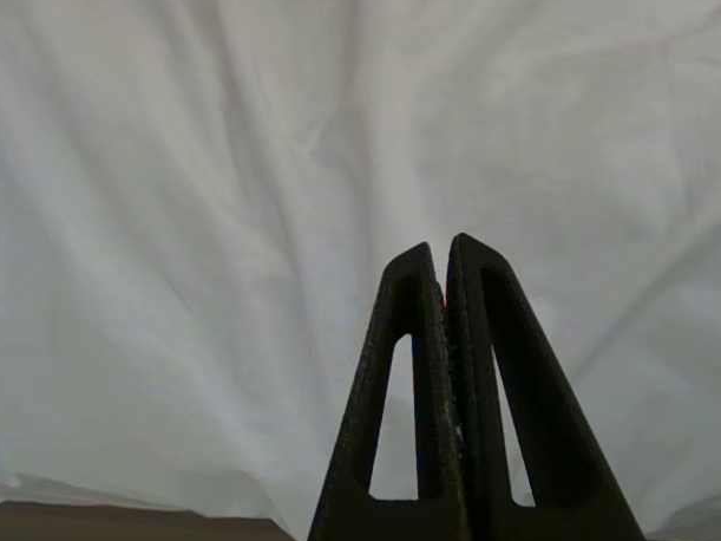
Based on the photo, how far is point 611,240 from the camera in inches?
12.45

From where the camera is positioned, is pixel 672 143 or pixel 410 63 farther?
pixel 410 63

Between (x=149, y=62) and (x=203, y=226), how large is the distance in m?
0.094

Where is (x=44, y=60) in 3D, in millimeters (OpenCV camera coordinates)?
(-147, -97, 365)

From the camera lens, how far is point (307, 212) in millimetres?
345

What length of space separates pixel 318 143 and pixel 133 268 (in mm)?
101

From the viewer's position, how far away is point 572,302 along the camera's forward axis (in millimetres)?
316

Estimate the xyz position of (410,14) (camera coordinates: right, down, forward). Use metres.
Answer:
(0.025, -0.129, 0.397)

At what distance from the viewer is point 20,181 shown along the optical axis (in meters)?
0.349

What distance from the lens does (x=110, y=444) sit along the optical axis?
13.59 inches

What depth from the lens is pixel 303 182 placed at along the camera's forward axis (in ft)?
1.152

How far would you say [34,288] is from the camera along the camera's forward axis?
34.3 cm

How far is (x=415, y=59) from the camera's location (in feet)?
1.247

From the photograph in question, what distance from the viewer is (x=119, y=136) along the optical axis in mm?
353

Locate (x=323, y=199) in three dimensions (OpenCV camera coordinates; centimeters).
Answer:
(-1.6, -3.2, 34.8)

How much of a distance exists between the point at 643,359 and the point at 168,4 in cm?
29.4

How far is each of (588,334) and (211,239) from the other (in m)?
0.166

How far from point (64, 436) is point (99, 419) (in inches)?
0.84

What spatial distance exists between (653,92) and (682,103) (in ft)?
0.044
